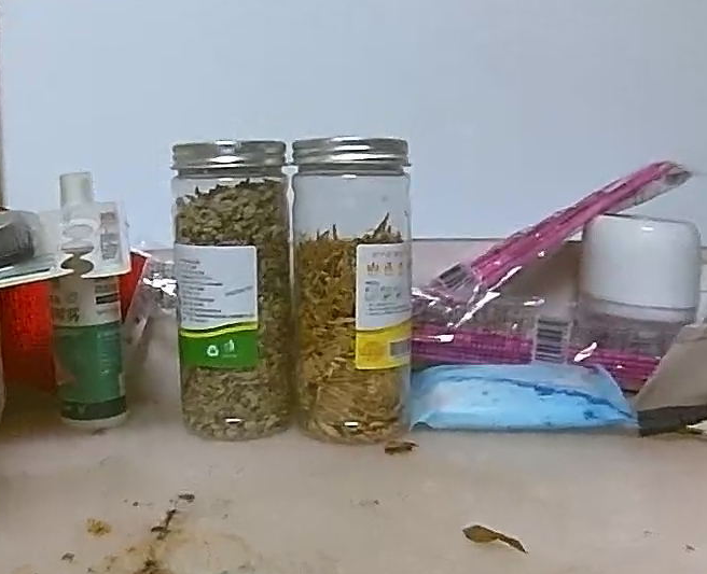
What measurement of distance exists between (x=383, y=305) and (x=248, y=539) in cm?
14.0

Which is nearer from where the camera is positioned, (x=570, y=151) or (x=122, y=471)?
(x=122, y=471)

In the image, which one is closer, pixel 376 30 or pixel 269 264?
pixel 269 264

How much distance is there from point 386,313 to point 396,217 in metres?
0.047

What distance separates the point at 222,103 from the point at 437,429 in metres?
0.273

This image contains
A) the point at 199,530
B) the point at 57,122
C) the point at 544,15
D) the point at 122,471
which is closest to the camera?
the point at 199,530

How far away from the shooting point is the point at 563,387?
411mm

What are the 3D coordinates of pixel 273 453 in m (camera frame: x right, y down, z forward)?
(-0.037, 0.077, 0.365)

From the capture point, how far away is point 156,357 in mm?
445

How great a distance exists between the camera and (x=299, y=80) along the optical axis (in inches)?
21.74

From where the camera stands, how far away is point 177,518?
0.952 ft

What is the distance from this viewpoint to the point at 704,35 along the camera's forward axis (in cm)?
63.6

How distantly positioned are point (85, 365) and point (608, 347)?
0.992 feet

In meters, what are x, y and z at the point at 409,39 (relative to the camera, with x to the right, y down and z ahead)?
(0.044, -0.183, 0.570)

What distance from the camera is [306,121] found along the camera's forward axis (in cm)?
55.6

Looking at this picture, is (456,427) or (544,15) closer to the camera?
(456,427)

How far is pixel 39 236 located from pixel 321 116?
0.264 m

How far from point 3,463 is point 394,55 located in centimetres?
38.8

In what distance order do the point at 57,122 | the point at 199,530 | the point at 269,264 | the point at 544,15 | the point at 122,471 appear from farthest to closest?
the point at 544,15 > the point at 57,122 > the point at 269,264 > the point at 122,471 > the point at 199,530

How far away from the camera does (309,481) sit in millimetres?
332

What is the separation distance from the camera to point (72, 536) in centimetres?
27.2

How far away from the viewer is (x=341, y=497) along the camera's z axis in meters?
0.317

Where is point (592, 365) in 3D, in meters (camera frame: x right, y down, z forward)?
(0.141, 0.042, 0.459)
